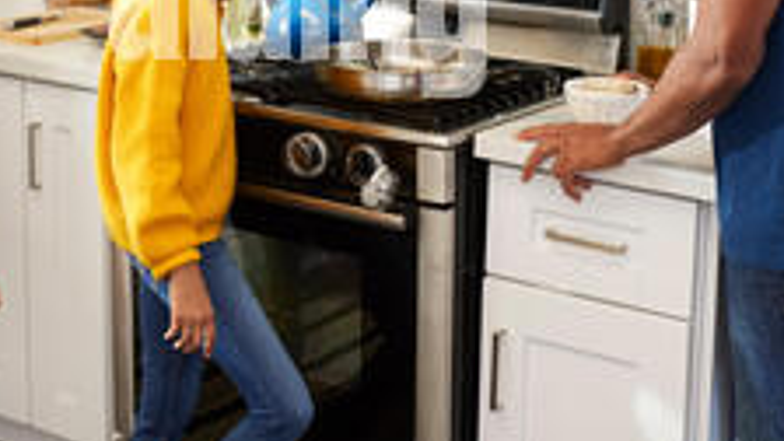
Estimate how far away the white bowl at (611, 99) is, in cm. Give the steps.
Edge pixels: (563, 94), (648, 94)
Actual size ≈ 13.4 cm
Size in pixels = 648 - 563 = 85 px
Focal length ≈ 1600 px
Distance from the camera = focal length · actual size / size in pixels = 1600 · 13.4 / 85 = 252.2 cm
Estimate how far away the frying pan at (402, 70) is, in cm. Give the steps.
Edge pixels: (319, 72), (487, 68)
Actual size ≈ 28.8 cm
Size in pixels = √((487 - 319)² + (72 - 68)²) = 168 px
Distance from the camera = focal length · actual size / size in pixels = 1600 · 28.8 / 168 = 274.3 cm
